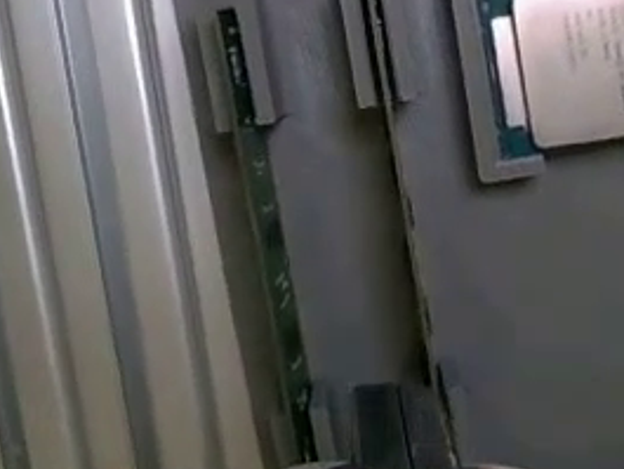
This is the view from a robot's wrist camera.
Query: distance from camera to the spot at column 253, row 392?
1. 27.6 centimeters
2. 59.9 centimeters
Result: 1.
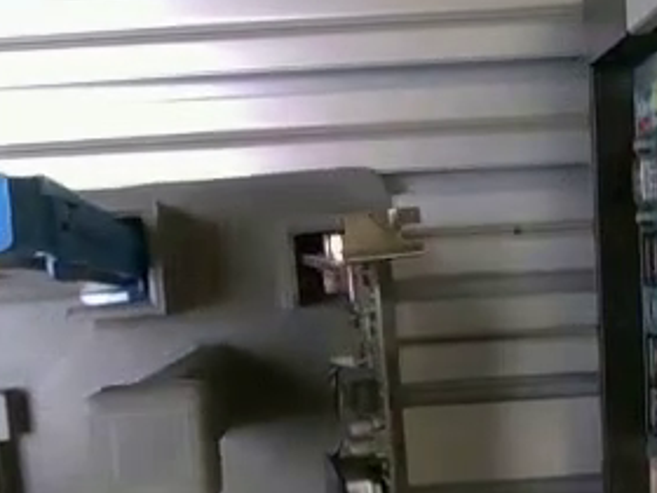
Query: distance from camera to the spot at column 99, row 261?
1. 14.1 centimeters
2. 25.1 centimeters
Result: 2.
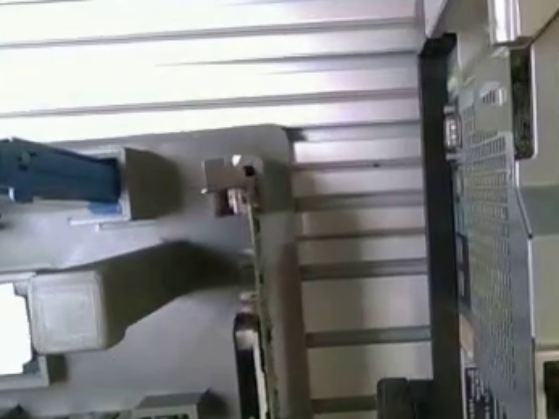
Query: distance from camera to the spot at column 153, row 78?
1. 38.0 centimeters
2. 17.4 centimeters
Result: 1.
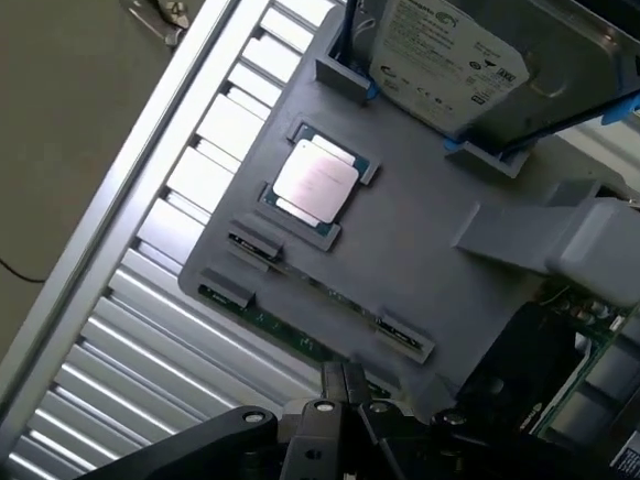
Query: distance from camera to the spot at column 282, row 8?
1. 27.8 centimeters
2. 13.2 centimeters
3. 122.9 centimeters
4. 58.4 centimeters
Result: 1.
